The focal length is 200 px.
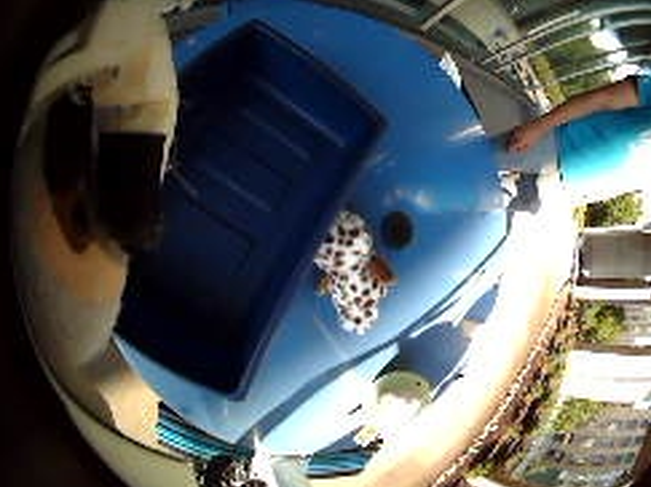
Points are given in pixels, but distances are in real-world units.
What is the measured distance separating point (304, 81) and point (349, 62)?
0.587ft

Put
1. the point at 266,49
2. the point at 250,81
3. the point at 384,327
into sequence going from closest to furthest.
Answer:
the point at 266,49 < the point at 250,81 < the point at 384,327

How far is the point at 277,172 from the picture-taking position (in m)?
0.28

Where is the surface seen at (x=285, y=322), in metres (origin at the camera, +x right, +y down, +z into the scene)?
(-0.063, 0.119, 0.306)

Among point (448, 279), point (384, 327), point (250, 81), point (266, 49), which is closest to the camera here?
point (266, 49)

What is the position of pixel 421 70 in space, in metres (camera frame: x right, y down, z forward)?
(0.230, -0.448, 0.359)

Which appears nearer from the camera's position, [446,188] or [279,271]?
[279,271]

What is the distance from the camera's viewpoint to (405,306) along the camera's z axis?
38.3 centimetres

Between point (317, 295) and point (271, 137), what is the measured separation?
0.25 metres

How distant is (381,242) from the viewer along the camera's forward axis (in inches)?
13.89

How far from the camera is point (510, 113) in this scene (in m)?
1.69

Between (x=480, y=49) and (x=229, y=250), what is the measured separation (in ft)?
10.90

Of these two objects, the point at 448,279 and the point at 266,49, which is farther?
the point at 448,279

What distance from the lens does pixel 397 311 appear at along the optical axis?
0.38 m

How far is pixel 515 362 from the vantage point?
2.41 metres

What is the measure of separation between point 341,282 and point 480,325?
56.3 cm

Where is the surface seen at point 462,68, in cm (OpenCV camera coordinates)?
(137.0, -186.3, 128.1)

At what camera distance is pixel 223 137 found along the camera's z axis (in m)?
0.25

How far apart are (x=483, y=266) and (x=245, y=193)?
62.9 cm

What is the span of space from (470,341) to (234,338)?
2.015 feet

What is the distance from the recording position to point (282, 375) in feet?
1.01

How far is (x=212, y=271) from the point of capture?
262mm

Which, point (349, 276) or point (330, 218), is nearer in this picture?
point (330, 218)
